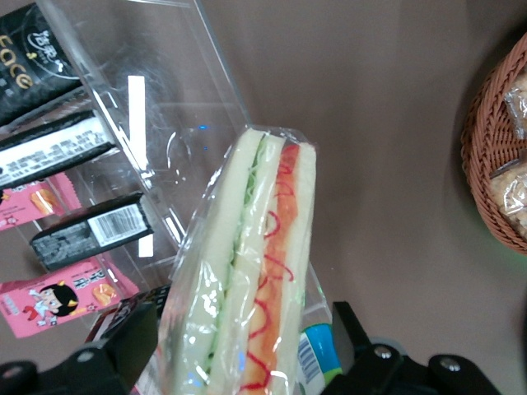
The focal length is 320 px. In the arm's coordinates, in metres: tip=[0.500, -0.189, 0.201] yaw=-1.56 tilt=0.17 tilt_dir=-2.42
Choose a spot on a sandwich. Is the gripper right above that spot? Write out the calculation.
Sandwich: pixel (251, 288)
Where the gripper would land: (247, 306)
Gap right in the picture ≈ 0.002 m
Gap up in the picture ≈ 0.019 m
Picture right, in the arm's axes = (cos(yaw), sin(yaw)) = (cos(-1.56), sin(-1.56)) = (0.011, -1.000)
Picture up, in the arm's axes = (-sin(yaw), cos(yaw)) = (1.000, 0.011)
Move = gap right × picture right + gap up × picture up = 0.002 × (0.011, -1.000) + 0.019 × (1.000, 0.011) = (0.019, -0.002) m
Target = tip + move = (0.500, -0.189) + (0.019, -0.002) = (0.519, -0.191) m
Distance to move = √(0.019² + (-0.002)²) = 0.019 m
Lined up (within 0.02 m)? 0.019 < 0.02, so yes
